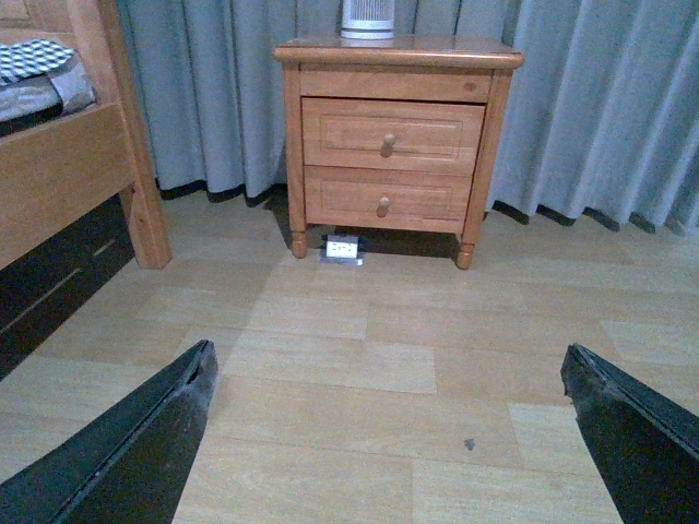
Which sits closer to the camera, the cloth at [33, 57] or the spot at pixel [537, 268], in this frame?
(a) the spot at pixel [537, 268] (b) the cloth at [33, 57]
(b)
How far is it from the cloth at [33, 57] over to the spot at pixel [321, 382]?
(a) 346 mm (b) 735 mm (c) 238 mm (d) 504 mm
(b)
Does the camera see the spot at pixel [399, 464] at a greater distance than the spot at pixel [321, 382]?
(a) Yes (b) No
(b)
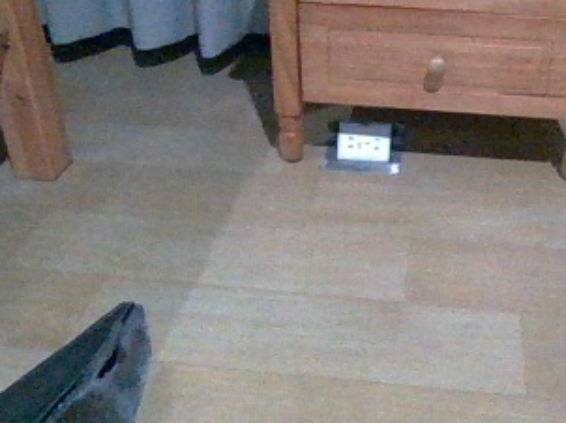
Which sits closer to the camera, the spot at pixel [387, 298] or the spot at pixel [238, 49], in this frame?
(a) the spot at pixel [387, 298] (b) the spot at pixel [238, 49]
(a)
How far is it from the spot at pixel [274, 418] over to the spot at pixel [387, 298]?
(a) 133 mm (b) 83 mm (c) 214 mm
(c)
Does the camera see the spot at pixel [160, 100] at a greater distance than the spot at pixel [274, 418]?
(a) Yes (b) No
(a)
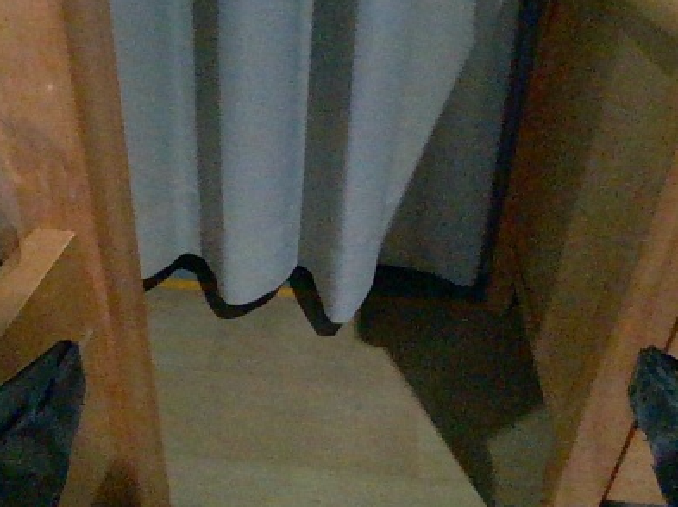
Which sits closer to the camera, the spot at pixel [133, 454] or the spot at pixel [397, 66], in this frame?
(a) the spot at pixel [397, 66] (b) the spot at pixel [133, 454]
(b)
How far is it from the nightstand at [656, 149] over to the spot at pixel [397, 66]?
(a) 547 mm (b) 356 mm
(b)
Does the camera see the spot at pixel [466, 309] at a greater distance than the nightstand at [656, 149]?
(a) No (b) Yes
(b)
